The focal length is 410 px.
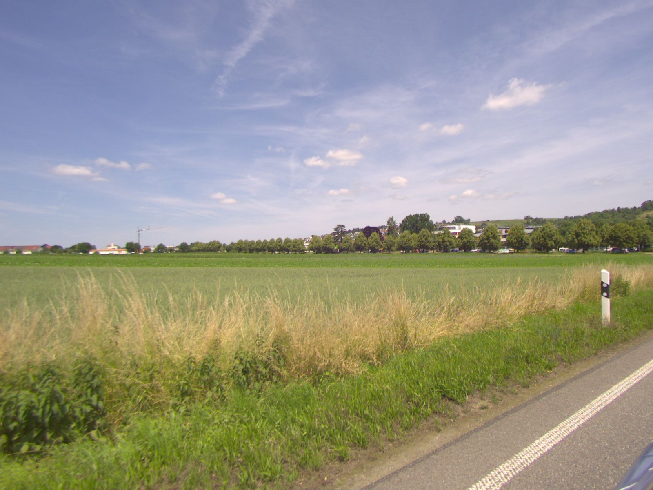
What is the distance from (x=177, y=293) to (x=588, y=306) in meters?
11.5

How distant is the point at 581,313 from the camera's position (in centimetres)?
745

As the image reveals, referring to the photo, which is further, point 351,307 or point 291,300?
point 291,300

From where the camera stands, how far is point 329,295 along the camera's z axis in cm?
1194

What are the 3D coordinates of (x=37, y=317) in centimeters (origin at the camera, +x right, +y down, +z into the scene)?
(-570, 138, 821)

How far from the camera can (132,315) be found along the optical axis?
8.28 metres

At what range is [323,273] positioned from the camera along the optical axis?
22.6m

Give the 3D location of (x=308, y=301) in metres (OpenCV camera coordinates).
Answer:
(-0.45, 1.39, 10.43)

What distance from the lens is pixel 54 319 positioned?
8.20 metres

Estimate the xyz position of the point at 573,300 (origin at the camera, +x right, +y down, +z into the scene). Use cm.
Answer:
(570, 123, 917)

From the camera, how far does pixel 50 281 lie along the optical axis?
15888 millimetres

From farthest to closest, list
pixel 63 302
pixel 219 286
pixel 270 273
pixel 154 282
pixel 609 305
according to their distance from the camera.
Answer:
1. pixel 270 273
2. pixel 154 282
3. pixel 219 286
4. pixel 63 302
5. pixel 609 305

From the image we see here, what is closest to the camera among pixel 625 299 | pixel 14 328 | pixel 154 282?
pixel 14 328

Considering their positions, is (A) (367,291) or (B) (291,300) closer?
(B) (291,300)

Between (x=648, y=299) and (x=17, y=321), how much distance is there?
1356cm

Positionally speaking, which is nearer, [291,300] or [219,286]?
[291,300]

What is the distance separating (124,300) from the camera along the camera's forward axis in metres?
11.1

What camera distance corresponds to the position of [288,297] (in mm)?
11311

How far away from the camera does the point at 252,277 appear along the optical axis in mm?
19652

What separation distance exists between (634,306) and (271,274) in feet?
51.4

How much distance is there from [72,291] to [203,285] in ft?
13.6

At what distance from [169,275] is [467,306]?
15060mm

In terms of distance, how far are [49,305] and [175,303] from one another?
3.48m
